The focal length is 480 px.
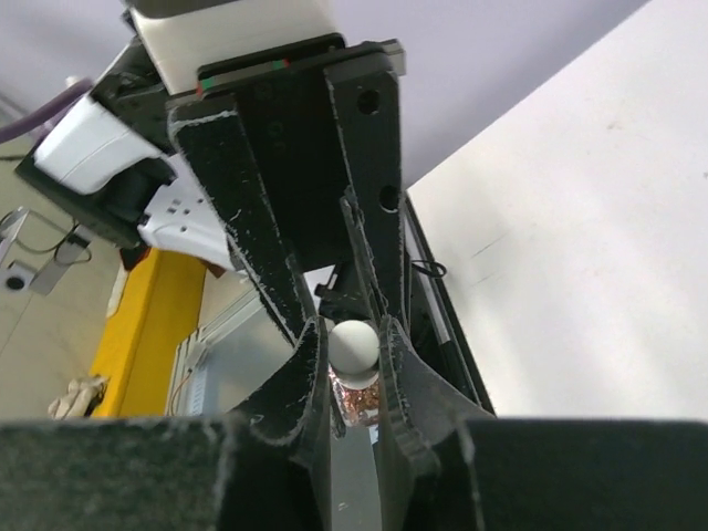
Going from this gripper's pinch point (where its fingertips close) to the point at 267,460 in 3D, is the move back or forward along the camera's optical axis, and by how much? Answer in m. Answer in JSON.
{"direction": "back", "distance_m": 0.106}

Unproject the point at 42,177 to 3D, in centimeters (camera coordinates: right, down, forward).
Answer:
(-26.6, -7.5, 41.0)

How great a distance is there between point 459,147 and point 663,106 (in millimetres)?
297

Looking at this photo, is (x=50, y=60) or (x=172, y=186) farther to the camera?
(x=50, y=60)

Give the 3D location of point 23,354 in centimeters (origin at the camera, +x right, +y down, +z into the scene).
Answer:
(-157.9, 42.7, 228.7)

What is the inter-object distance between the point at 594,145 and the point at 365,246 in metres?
0.474

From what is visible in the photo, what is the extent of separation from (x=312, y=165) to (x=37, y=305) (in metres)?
2.817

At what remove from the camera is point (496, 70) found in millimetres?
678

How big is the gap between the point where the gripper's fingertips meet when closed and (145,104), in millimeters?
215

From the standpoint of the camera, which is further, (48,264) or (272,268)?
(48,264)

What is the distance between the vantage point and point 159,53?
0.484ft

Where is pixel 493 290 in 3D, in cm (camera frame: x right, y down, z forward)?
(15.4, 2.8, 52.3)

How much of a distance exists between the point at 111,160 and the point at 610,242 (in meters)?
0.450

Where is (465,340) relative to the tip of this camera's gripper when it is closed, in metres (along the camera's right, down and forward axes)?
(0.119, 0.062, 0.365)

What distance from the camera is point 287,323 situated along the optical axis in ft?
0.555

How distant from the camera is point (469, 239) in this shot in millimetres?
591

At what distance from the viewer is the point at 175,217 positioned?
467 millimetres

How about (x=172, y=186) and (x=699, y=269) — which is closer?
(x=699, y=269)

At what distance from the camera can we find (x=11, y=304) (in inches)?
93.03

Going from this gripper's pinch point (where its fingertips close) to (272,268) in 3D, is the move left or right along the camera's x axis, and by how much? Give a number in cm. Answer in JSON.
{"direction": "left", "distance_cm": 2.9}

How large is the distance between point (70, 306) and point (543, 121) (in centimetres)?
272.0

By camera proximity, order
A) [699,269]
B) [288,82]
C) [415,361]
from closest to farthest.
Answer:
[415,361], [288,82], [699,269]

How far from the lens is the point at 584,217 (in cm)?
49.2

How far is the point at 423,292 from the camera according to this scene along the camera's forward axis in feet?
1.926

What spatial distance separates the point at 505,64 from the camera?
0.675 metres

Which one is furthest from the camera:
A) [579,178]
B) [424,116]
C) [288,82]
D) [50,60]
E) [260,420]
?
[424,116]

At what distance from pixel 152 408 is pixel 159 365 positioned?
0.801ft
